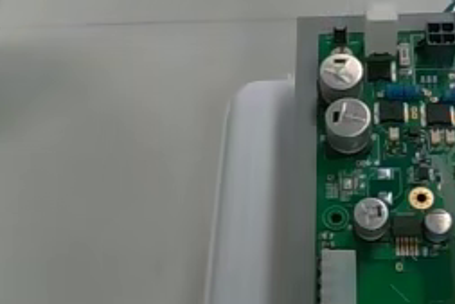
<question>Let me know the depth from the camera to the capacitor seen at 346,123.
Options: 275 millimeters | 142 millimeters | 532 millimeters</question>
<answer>275 millimeters</answer>
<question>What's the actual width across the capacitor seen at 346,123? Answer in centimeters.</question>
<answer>1.7 centimeters.</answer>
